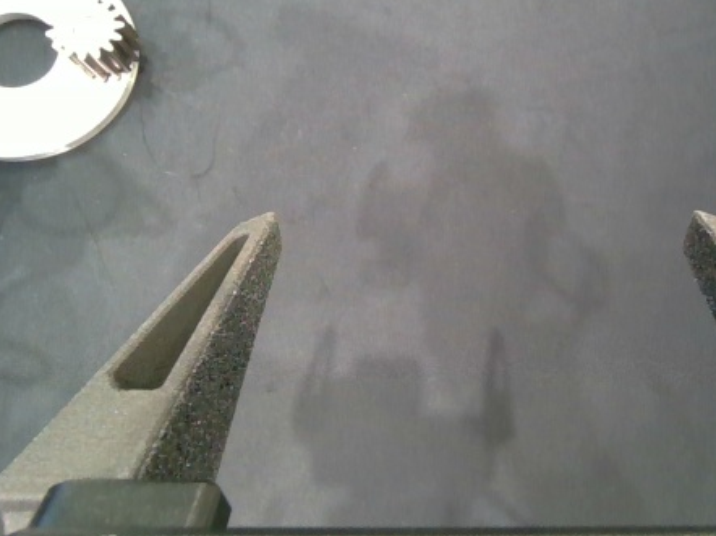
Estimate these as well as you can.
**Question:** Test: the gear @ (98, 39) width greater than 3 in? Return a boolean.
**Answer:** False

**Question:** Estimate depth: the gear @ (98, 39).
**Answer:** About 11.9 in.

